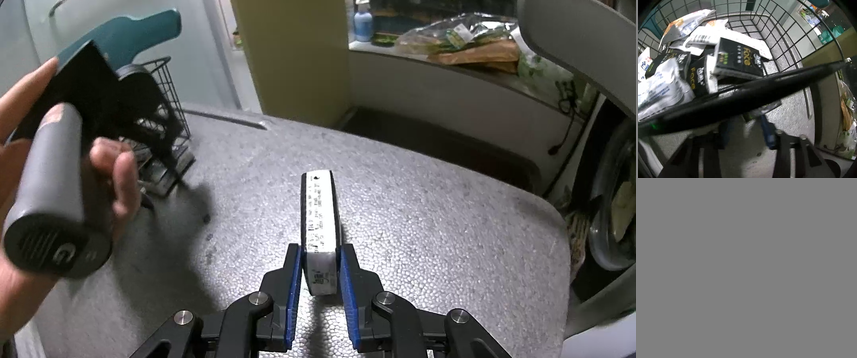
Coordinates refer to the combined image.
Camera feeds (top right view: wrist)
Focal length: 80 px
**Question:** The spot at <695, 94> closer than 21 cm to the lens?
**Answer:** Yes.

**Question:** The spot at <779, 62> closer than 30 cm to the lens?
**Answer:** Yes.

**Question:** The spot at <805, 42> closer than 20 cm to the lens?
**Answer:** No.

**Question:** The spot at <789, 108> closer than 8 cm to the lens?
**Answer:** No.

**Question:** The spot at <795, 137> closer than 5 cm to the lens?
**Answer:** No.

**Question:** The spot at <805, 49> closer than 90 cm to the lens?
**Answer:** Yes.

